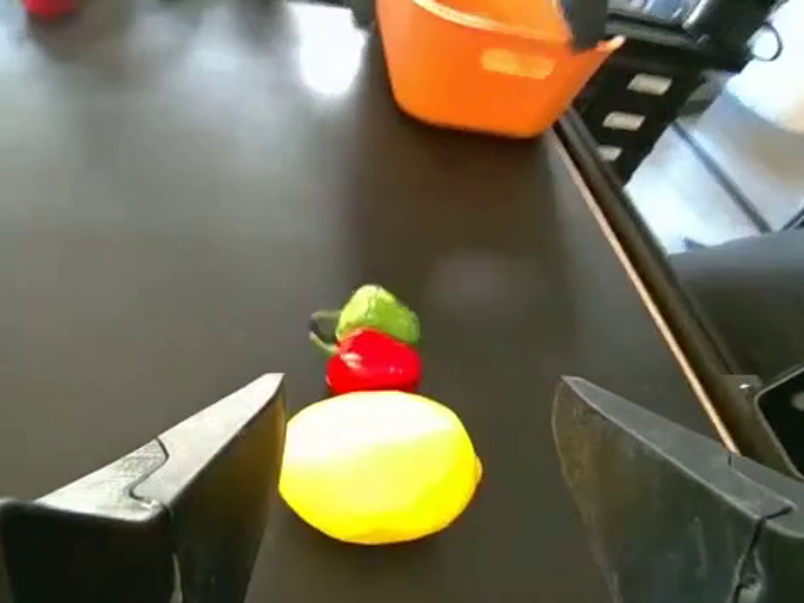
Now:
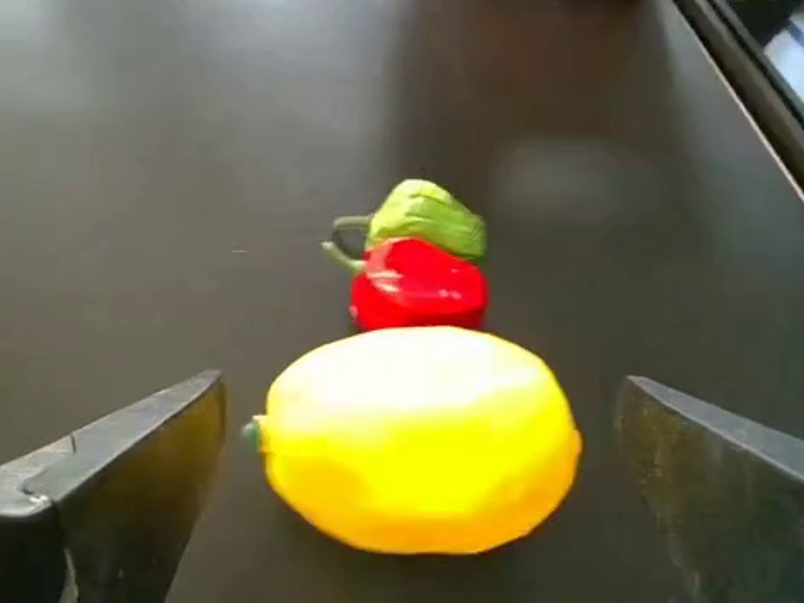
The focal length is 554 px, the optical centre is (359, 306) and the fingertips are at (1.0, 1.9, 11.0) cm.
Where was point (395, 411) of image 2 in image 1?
[364, 447]
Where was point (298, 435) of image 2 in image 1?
[301, 461]
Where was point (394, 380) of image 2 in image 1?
[363, 427]
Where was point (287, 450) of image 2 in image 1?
[291, 472]
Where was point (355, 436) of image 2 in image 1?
[338, 462]
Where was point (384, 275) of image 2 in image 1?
[351, 356]
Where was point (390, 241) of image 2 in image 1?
[355, 332]
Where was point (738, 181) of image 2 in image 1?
[599, 283]
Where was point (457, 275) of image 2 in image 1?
[400, 355]
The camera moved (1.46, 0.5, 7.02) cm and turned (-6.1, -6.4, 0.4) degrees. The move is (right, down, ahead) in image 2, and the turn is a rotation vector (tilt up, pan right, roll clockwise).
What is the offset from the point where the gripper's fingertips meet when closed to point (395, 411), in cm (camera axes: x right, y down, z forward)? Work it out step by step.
In image 1: (364, 447)
Lens distortion: small
Corrected for the turn = (364, 447) rotated by (6.1, 6.4, -0.4) degrees = (426, 386)
Disparity in x = 426 - 395 = 31 px
Pixels from centre = 426 - 359 = 67 px
Depth = (focal length * move right - pixels from centre * move ahead) / disparity = (554 * 1.46 - 67 * 7.02) / 31 = (808.84 - 470.34) / 31 = 338.5 / 31 = 10.9 cm
Right of the camera = (x - centre x) * depth / focal length = (395 - 359) * 10.9 / 554 = 0.7 cm
Down from the camera = (y - centre y) * depth / focal length = (411 - 306) * 10.9 / 554 = 2.1 cm
Offset = (right, down, depth) - fingertips = (0.7, 2.1, 10.9) - (1.0, 1.9, 11.0) = (-0.3, 0.2, -0.1) cm
Between the fingers? yes
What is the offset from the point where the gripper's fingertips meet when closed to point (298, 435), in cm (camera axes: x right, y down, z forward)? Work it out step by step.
In image 1: (301, 461)
Lens distortion: small
Corrected for the turn = (301, 461) rotated by (6.1, 6.4, -0.4) degrees = (365, 398)
Disparity in x = 365 - 298 = 67 px
Pixels from centre = 365 - 359 = 6 px
Depth = (focal length * move right - pixels from centre * move ahead) / disparity = (554 * 1.46 - 6 * 7.02) / 67 = (808.84 - 42.12) / 67 = 766.72 / 67 = 11.4 cm
Right of the camera = (x - centre x) * depth / focal length = (298 - 359) * 11.4 / 554 = -1.3 cm
Down from the camera = (y - centre y) * depth / focal length = (435 - 306) * 11.4 / 554 = 2.7 cm
Offset = (right, down, depth) - fingertips = (-1.3, 2.7, 11.4) - (1.0, 1.9, 11.0) = (-2.3, 0.8, 0.4) cm
Between the fingers? maybe
